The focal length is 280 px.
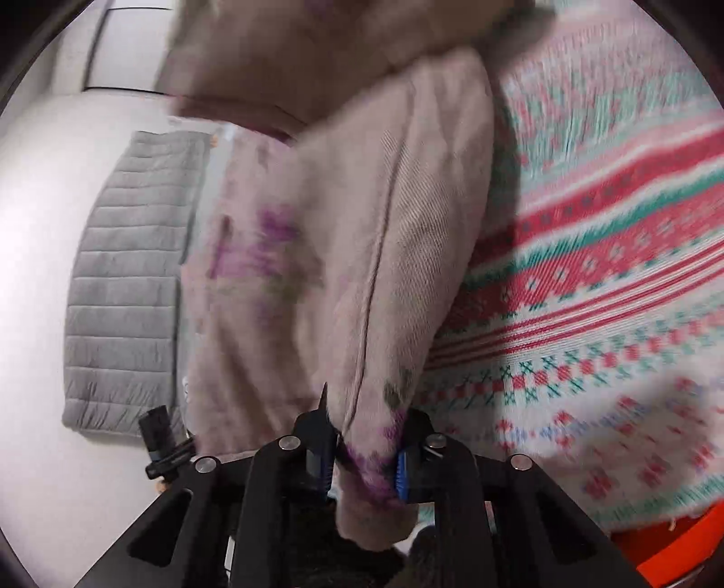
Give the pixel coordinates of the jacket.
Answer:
(362, 253)

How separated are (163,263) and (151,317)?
26.7cm

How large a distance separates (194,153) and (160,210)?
457 millimetres

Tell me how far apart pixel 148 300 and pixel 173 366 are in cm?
31.6

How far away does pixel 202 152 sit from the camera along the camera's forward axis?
4.130 feet

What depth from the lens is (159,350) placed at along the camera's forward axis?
0.947 m

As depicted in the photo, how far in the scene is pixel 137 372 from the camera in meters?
0.866

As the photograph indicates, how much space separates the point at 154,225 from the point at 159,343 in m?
0.585

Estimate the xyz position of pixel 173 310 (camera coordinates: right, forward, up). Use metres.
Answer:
(-0.826, 1.028, 0.017)

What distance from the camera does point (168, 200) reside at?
1.109 metres

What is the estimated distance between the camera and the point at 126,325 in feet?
2.854

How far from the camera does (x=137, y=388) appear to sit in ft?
2.794

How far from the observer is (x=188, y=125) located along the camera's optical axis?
1.242 meters

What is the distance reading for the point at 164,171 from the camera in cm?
112.0

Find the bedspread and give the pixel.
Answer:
(610, 271)

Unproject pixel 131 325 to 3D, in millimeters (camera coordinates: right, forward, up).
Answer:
(-976, 885, -48)
